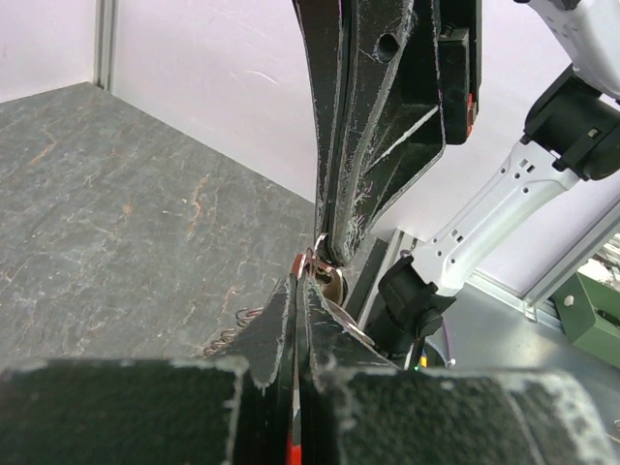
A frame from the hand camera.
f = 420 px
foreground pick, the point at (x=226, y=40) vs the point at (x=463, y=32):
the point at (x=463, y=32)
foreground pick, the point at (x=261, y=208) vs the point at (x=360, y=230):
the point at (x=360, y=230)
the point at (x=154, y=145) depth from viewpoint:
0.79 meters
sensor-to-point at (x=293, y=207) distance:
0.80 meters
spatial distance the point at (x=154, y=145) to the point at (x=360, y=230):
0.72 meters
